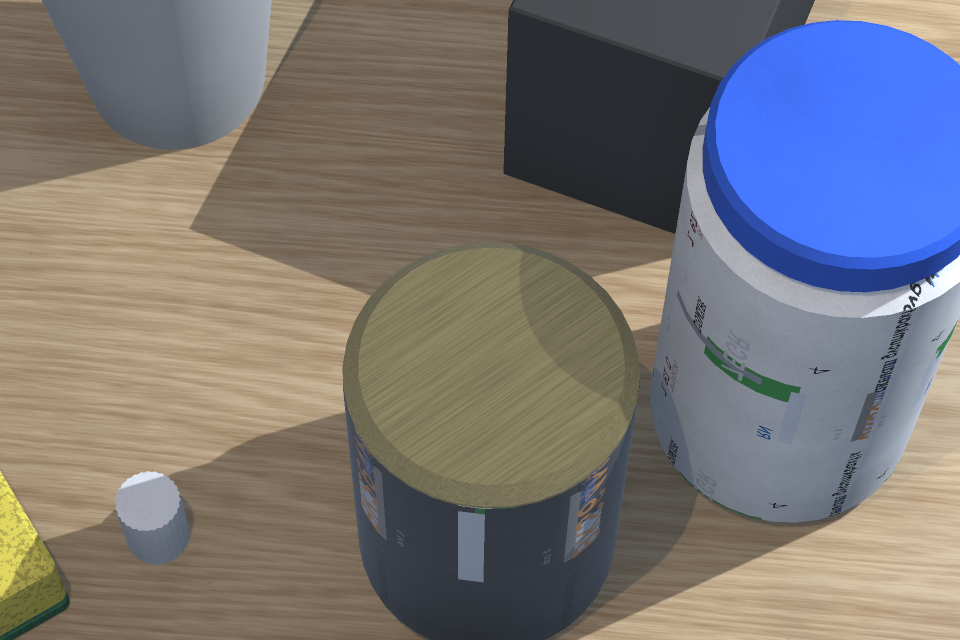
Query: distance from camera to the can at pixel (489, 440)?
Result: 54.3 cm
Query: Estimate the distance that separates the spot at pixel (3, 615) and the can at pixel (489, 440).
Result: 16.1 cm
Query: Checking: how far is the jar at pixel (811, 270) from my camera right now?
Result: 52.8 cm
Query: How far does the spot at pixel (859, 429) lie from the point of view of this shot?
Result: 59.6 cm
Query: How far is the cap at pixel (152, 518) to the jar at pixel (811, 270)?
Result: 20.7 cm
Query: Estimate the true distance between the spot at pixel (438, 639) and the spot at pixel (621, 398).
Result: 11.4 cm
Query: What's the length of the vector from the spot at pixel (429, 476) to the spot at pixel (859, 429)?
Result: 12.7 cm
Query: Estimate how far from the lens the spot at pixel (429, 476) is.
Result: 54.0 cm
